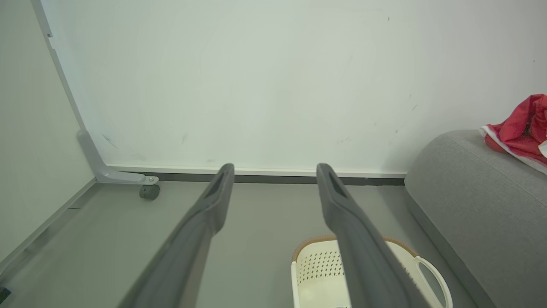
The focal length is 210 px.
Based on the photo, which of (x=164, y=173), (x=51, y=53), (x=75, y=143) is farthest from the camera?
(x=164, y=173)

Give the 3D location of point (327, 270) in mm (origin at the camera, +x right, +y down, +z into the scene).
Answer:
(139, 278, 531)

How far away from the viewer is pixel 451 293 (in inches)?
20.54

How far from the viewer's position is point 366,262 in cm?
6.6

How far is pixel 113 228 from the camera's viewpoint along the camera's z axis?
0.602m

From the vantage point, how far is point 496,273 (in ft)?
1.345

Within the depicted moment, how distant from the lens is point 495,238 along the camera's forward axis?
1.377 feet

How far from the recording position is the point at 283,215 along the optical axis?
70.3 cm

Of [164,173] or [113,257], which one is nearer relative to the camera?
[113,257]

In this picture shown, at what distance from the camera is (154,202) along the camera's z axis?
2.282 ft

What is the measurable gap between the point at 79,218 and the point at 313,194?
78.4cm

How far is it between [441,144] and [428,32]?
1.063ft

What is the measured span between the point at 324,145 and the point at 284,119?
7.03 inches

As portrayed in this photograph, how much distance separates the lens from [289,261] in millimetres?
577

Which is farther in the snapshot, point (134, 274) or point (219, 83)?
point (219, 83)

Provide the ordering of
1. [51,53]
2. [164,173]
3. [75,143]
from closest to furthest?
[51,53] < [75,143] < [164,173]

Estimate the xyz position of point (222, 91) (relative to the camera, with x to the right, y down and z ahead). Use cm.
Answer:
(-15.8, -21.9, 62.6)

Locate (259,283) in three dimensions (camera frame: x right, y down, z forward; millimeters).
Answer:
(-39, 305, 519)

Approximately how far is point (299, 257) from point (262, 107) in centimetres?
44.8

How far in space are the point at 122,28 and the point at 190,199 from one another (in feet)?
1.761

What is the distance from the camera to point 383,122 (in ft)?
2.335

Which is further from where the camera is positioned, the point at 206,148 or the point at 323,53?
the point at 206,148

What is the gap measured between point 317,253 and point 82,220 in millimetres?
713
